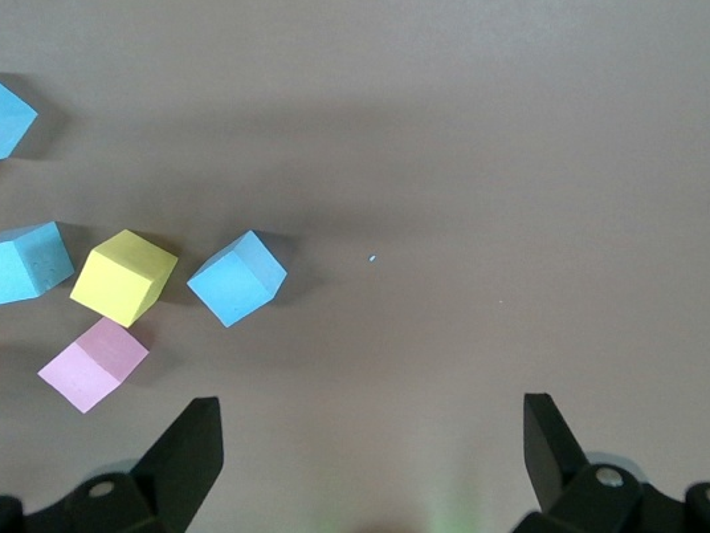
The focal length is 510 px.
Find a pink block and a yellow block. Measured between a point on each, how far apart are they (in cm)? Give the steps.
Pink block: at (96, 363), depth ≈ 51.3 cm
Yellow block: at (126, 273), depth ≈ 48.5 cm
Difference in the image plane ≈ 10.5 cm
Depth difference = 51.3 − 48.5 = 2.8 cm
Distance = √(difference in the image plane² + depth difference²) = √(10.5² + 2.8²) = 10.9 cm
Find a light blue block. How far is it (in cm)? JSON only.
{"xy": [8, 116], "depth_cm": 46.6}
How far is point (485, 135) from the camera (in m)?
0.500
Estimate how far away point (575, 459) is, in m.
0.116
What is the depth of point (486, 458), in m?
0.618
